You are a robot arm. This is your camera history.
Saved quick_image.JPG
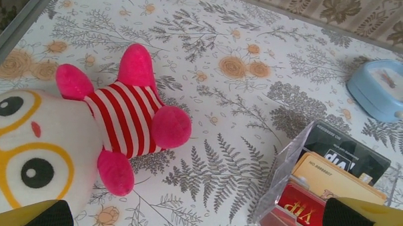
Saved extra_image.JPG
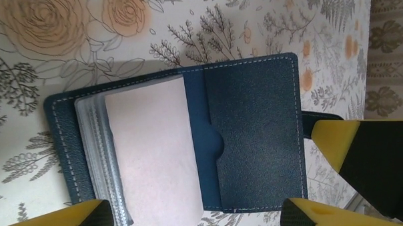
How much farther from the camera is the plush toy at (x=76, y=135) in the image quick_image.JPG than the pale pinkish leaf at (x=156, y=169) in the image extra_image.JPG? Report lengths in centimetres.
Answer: 6.5 centimetres.
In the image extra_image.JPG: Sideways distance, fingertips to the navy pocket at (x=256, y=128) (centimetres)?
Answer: Right: 4.0 centimetres.
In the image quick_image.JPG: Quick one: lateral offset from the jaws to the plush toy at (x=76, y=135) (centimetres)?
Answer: Left: 9.4 centimetres.
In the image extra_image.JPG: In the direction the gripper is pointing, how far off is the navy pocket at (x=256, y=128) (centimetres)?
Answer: About 7.6 centimetres.
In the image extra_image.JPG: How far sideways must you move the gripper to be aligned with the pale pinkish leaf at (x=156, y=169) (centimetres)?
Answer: Left: 2.1 centimetres.
